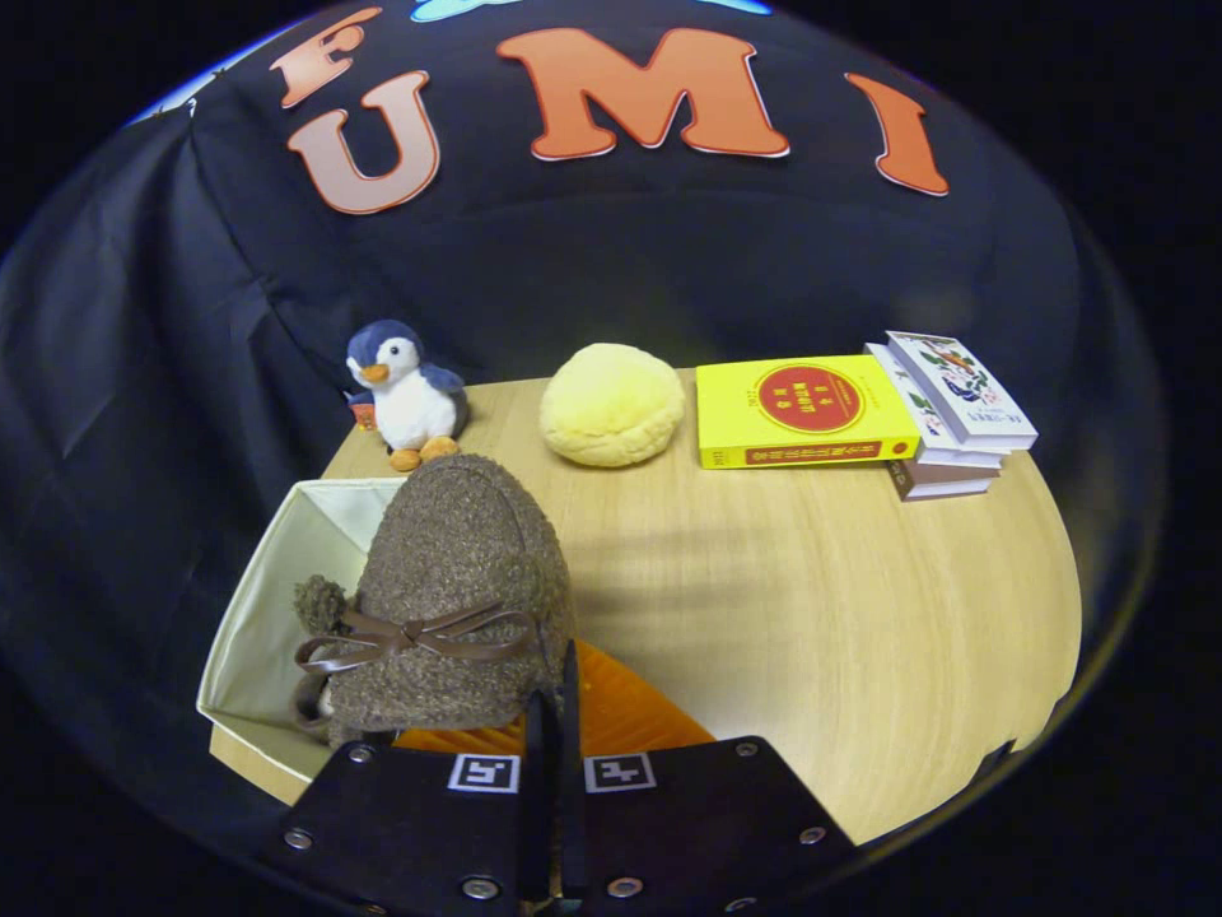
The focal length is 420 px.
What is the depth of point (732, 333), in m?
0.577
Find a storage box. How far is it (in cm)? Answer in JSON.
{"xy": [325, 520], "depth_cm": 37.3}
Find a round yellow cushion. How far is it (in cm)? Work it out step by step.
Pixel: (614, 396)
Opposite edges: (543, 398), (682, 413)
Size in pixels = √((682 - 543)² + (413 - 398)²) = 140 px
Real size ≈ 15.9 cm
Distance = focal length × real size / size in pixels = 420 × 15.9 / 140 = 47.7 cm
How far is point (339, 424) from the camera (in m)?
0.931
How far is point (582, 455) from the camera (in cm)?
48.0
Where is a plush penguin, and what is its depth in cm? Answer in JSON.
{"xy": [421, 405], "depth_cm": 53.6}
